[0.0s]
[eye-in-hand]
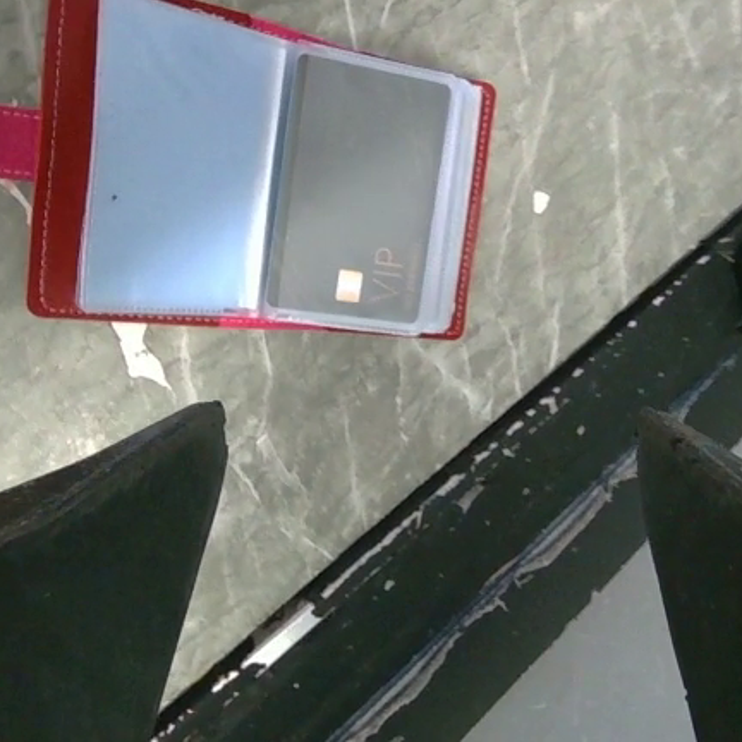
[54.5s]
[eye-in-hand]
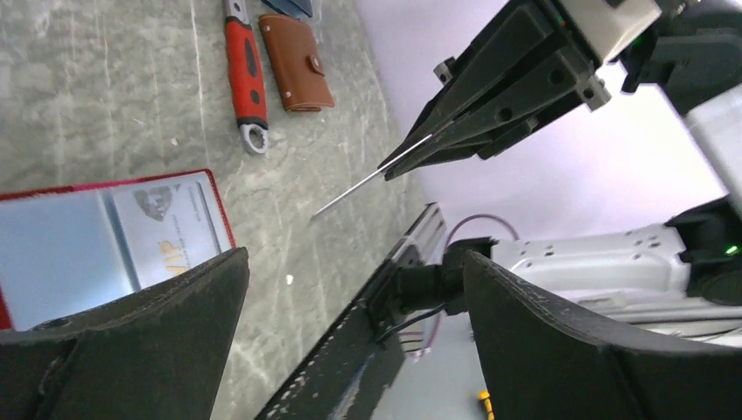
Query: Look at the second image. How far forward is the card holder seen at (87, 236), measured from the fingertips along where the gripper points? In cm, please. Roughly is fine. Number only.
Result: 4
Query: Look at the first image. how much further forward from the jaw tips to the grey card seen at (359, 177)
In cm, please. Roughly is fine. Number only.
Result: 12
